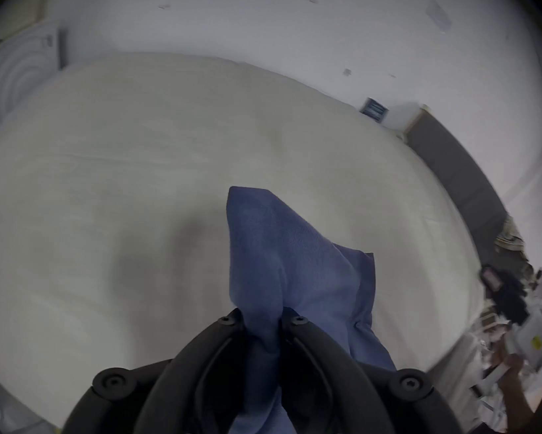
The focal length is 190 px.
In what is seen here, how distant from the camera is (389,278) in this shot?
0.282m

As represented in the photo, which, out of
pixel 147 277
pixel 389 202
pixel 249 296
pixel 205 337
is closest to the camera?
pixel 205 337

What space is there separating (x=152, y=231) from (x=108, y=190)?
8.9 cm

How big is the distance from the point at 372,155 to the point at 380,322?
50.4cm

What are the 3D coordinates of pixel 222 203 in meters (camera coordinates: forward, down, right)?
(0.230, -0.017, -0.060)

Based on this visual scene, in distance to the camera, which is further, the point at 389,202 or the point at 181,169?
the point at 389,202

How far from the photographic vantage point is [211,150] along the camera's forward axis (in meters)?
0.271

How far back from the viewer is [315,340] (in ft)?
0.224

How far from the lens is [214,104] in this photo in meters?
0.355

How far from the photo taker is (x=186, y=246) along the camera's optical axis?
7.31 inches

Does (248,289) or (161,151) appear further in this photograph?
(161,151)

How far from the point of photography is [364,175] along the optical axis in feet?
1.417

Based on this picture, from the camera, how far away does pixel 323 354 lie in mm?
59

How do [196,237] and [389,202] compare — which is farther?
[389,202]

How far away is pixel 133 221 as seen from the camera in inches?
6.85

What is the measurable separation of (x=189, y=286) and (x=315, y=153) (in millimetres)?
349

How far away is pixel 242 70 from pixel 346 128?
0.465 metres

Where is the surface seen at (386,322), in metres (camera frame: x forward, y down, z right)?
(0.231, 0.163, 0.185)

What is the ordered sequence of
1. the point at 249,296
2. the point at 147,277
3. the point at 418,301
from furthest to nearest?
the point at 418,301
the point at 147,277
the point at 249,296

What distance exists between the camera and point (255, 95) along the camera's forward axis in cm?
45.8

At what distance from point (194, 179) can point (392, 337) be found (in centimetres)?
38.4

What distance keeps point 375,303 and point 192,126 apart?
419 mm

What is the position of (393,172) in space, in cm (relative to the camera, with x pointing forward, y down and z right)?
(54.8, -15.5, 41.9)
